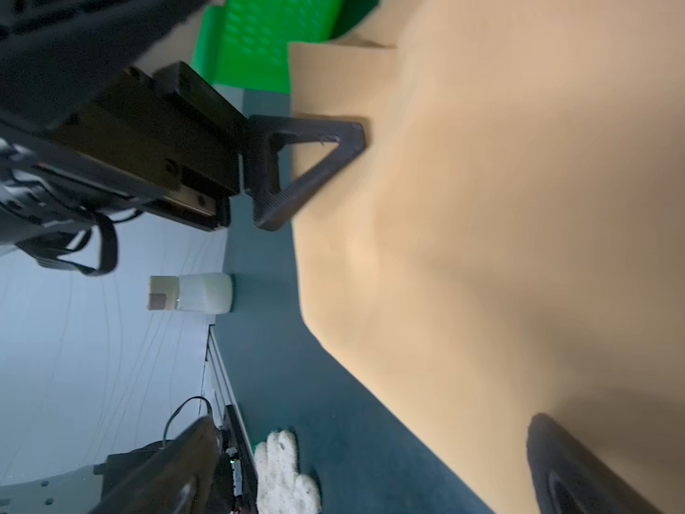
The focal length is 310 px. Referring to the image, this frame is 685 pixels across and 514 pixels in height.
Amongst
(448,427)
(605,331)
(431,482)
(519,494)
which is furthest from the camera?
(431,482)

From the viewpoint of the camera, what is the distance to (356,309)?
0.605 ft

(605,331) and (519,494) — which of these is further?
(519,494)

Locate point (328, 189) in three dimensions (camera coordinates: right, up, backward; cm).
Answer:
(-0.7, 3.7, -18.7)

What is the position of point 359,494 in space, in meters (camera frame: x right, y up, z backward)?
(0.012, -0.146, -0.208)

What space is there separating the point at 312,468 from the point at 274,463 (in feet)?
0.226

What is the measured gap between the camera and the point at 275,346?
13.89 inches

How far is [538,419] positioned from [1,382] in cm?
76.0

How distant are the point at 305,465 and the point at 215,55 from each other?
320 millimetres

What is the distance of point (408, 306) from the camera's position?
0.486 feet

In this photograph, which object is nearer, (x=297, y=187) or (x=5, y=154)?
(x=5, y=154)

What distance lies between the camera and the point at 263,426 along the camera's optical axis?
1.200ft

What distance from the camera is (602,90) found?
0.082 metres

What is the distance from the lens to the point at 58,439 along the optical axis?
1.969ft

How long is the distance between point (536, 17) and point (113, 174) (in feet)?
0.506

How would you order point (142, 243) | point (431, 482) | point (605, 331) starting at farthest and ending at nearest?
point (142, 243) → point (431, 482) → point (605, 331)

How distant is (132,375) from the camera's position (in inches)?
24.78

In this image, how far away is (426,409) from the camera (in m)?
0.145

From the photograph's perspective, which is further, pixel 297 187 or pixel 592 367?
pixel 297 187

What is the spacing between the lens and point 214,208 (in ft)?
0.585

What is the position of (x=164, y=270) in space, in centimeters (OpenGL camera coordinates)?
(-32.1, -2.3, -60.6)

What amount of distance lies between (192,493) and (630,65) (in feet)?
0.522
